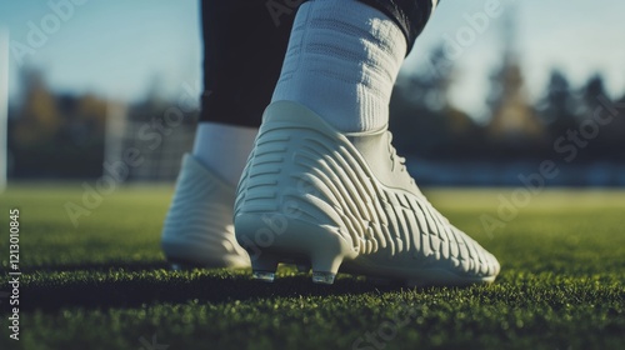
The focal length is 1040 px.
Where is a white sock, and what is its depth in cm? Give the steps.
Position in the image: (224, 149)
Opposite edges: (198, 129), (244, 164)
Size in the image = sqrt((244 - 198)**2 + (164 - 129)**2) = 58 px
Real size ~ 5.7 cm
Depth = focal length * real size / size in the image = 1040 * 5.7 / 58 = 102.2 cm
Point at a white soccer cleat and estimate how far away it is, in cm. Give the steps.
Position in the image: (344, 209)
Opposite edges: (249, 164), (494, 279)
Size in the image = sqrt((494 - 249)**2 + (279 - 164)**2) = 271 px
Real size ~ 24.7 cm
Depth = focal length * real size / size in the image = 1040 * 24.7 / 271 = 94.8 cm
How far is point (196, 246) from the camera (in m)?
1.01
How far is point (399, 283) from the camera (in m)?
0.98
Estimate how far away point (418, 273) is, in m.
0.97
